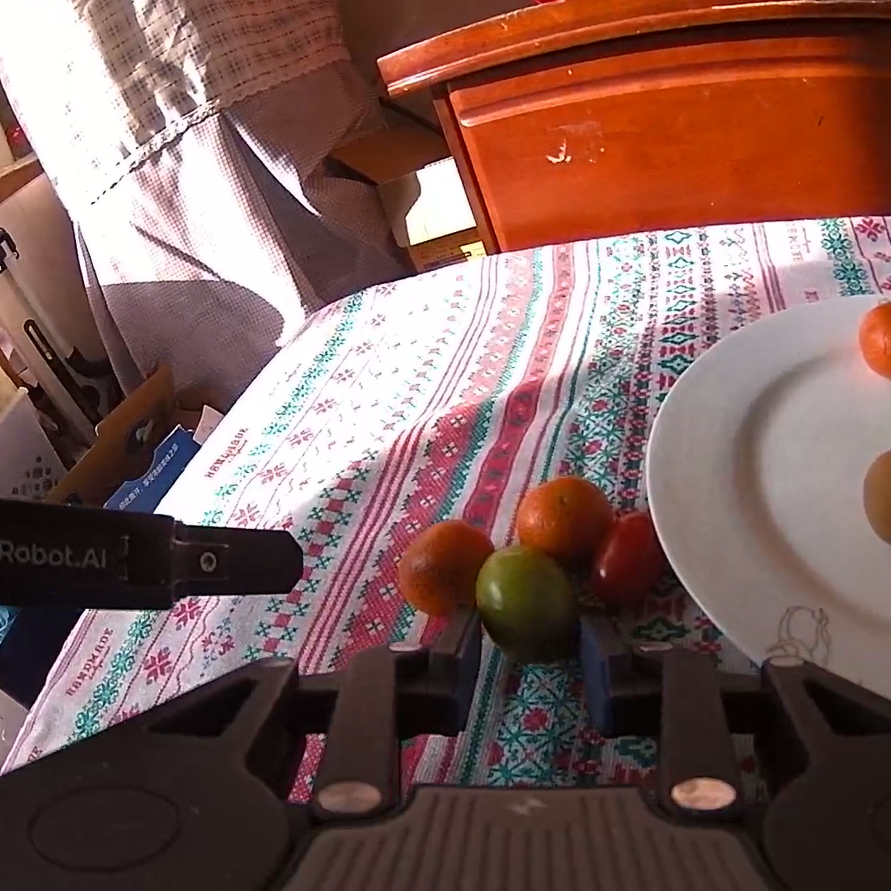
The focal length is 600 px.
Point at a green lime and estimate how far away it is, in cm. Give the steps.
Position in the image: (525, 601)
Edge pixels: (527, 548), (527, 663)
Apparent span = 663 - 548 = 115 px
Real span ≈ 2.8 cm
Distance from the camera = focal length × real span / apparent span = 600 × 2.8 / 115 = 14.6 cm
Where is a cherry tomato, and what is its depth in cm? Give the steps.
Position in the image: (627, 560)
Edge pixels: (605, 602), (652, 525)
Apparent span = √((652 - 605)² + (602 - 525)²) = 90 px
Real span ≈ 2.7 cm
Distance from the camera = focal length × real span / apparent span = 600 × 2.7 / 90 = 18.0 cm
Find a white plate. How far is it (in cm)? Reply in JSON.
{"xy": [761, 453], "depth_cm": 19.8}
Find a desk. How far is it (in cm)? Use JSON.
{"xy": [387, 413], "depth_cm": 30.0}
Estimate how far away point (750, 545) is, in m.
0.166
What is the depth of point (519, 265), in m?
0.358
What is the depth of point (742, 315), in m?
0.266
